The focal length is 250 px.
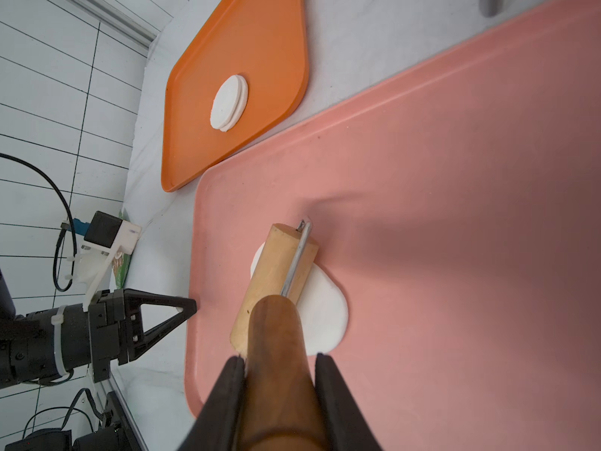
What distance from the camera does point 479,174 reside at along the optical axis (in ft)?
0.485

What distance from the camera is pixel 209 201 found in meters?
0.317

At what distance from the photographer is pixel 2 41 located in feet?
1.469

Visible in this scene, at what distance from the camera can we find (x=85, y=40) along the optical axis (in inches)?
21.18

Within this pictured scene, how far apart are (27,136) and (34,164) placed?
2.05 inches

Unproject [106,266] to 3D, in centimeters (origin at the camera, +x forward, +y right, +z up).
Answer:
(24.2, -19.7, -3.9)

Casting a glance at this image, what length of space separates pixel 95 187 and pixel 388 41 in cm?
67.1

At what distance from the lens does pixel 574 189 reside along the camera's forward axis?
0.125 m

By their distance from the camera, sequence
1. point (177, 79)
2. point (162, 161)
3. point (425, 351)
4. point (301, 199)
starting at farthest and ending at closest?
point (177, 79), point (162, 161), point (301, 199), point (425, 351)

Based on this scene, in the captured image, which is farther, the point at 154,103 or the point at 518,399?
the point at 154,103

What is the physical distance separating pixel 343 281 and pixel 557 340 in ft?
0.358

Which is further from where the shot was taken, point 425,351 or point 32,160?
point 32,160

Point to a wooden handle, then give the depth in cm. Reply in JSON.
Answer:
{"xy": [273, 394], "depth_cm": 6.5}

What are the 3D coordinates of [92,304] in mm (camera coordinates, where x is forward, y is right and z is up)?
(218, -192, -68)

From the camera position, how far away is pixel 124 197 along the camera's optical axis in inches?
22.20

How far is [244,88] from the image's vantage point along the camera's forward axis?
0.964 ft

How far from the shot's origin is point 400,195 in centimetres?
17.3

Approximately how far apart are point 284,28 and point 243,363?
0.307 meters
